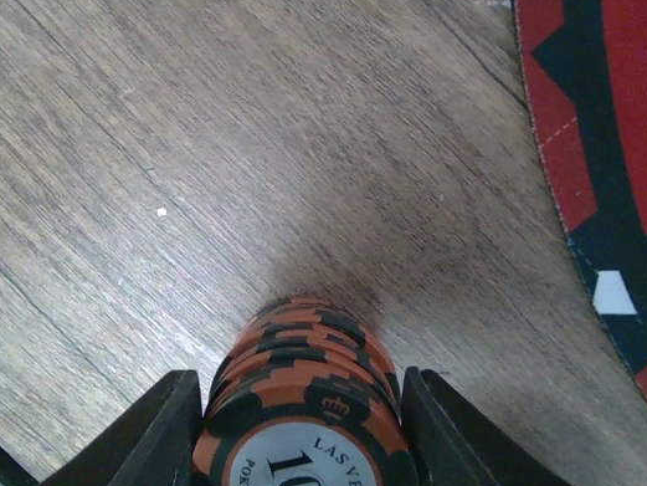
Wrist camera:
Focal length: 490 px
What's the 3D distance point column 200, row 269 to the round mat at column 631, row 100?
4.8 inches
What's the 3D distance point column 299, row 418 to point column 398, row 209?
2.7 inches
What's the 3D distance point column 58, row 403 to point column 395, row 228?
4.5 inches
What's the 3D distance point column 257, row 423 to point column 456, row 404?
1.3 inches
